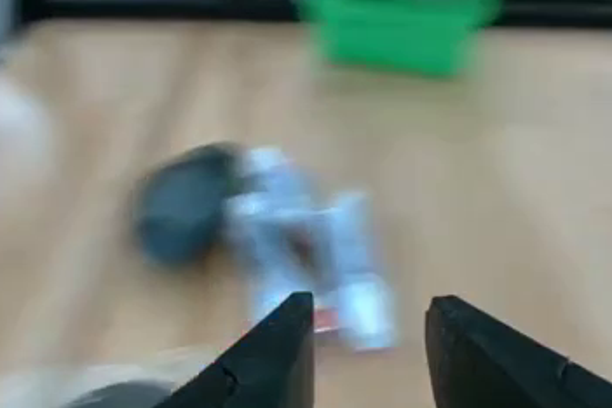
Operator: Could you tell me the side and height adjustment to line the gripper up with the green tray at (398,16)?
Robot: 5.9 centimetres right and 4.8 centimetres up
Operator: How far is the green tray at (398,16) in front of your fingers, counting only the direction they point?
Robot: 39.5 centimetres
